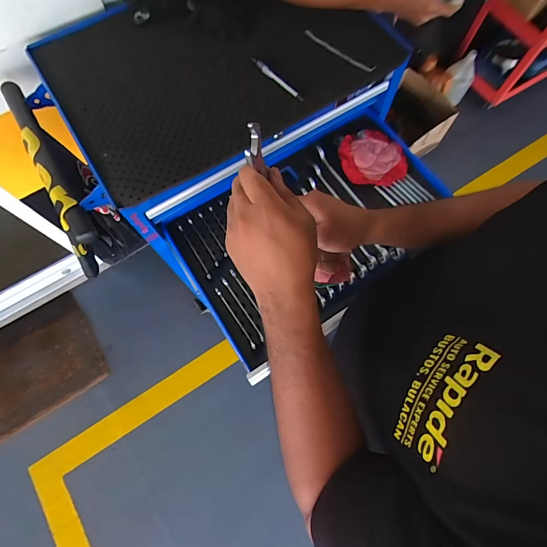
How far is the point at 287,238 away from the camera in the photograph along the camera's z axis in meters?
0.289

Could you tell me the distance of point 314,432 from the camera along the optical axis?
320 millimetres

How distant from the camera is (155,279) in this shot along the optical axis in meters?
1.601

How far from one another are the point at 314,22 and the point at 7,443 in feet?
6.019

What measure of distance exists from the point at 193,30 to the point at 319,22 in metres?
0.285

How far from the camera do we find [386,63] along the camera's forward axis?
0.731m

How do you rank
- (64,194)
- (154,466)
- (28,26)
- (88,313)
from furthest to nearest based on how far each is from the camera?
(88,313), (154,466), (28,26), (64,194)

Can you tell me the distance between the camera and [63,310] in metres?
1.505

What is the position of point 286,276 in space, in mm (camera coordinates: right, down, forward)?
(12, 3, 301)

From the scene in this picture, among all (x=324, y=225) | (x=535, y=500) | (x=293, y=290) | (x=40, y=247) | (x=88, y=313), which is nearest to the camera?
(x=535, y=500)

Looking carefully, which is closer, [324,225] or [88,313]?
[324,225]

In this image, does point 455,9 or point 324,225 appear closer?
point 324,225

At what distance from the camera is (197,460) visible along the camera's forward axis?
1.390 metres

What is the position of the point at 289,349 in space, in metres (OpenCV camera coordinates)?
(0.015, 0.072, 0.313)

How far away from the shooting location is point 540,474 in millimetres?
165

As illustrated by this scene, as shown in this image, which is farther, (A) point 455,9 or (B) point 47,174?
(A) point 455,9

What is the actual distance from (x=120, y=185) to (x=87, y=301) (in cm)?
113.7

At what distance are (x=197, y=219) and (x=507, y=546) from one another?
2.306ft

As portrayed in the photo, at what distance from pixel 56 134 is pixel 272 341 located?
715 millimetres

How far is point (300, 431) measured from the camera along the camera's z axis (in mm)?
321

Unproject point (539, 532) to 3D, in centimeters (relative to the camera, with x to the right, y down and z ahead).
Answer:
(12.3, 11.9, 15.2)

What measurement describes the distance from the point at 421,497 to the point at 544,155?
255.6cm

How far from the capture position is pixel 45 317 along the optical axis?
1.487 m
